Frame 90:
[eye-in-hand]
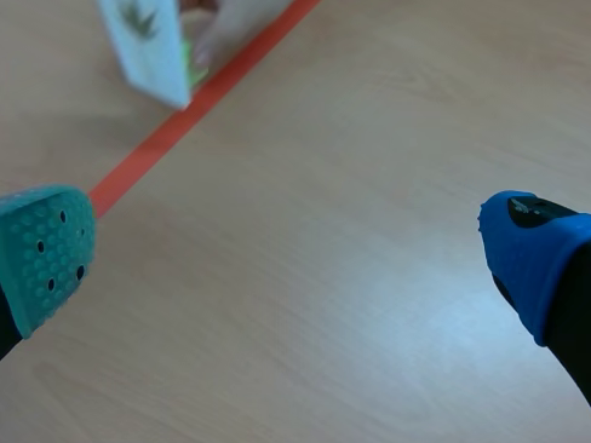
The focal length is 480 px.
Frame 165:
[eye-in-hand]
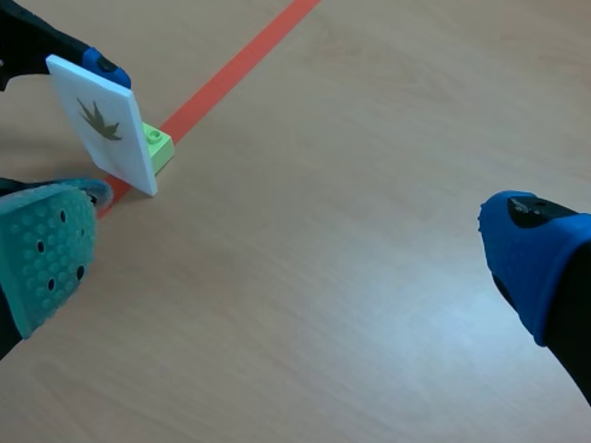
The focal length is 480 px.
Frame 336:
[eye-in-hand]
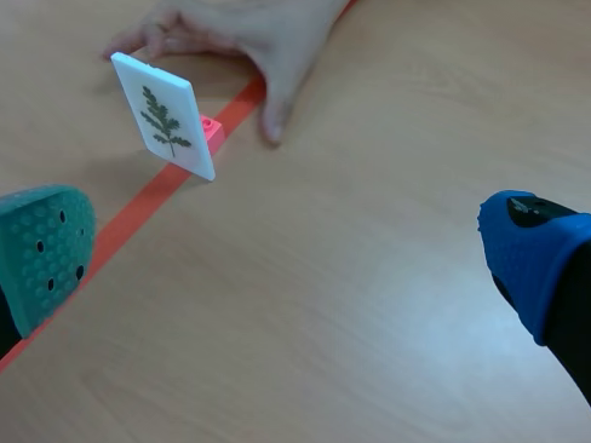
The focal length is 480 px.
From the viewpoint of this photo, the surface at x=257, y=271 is 32.2 cm away.
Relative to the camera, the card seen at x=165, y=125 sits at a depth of 32.1 cm.
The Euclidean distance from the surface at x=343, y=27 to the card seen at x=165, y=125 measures 21.6 cm.
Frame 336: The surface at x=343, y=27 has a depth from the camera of 44.1 cm.
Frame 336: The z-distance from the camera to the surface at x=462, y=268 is 31.9 cm.
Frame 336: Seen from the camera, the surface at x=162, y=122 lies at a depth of 32.0 cm.
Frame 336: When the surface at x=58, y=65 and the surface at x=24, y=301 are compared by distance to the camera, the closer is the surface at x=24, y=301.
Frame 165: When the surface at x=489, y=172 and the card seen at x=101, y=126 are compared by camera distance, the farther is the surface at x=489, y=172.
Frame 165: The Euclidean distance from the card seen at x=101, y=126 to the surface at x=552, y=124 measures 35.6 cm.
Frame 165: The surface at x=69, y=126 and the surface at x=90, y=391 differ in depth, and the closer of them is the surface at x=90, y=391.
